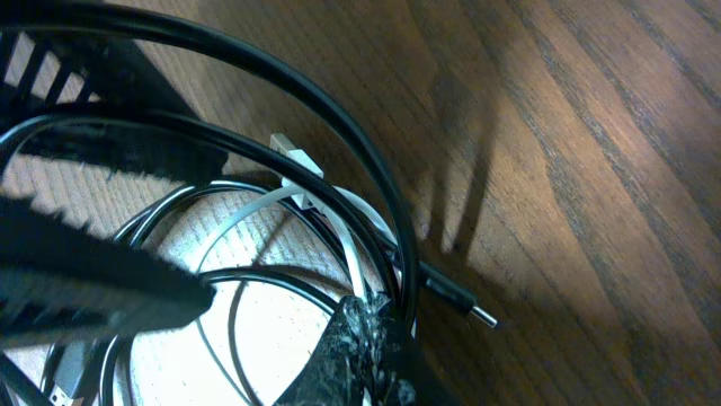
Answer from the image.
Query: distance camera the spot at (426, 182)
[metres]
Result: 0.115 metres
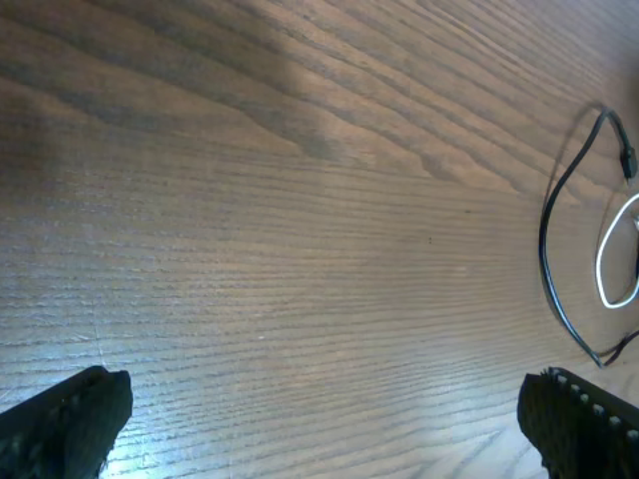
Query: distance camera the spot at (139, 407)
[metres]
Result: 0.168 metres
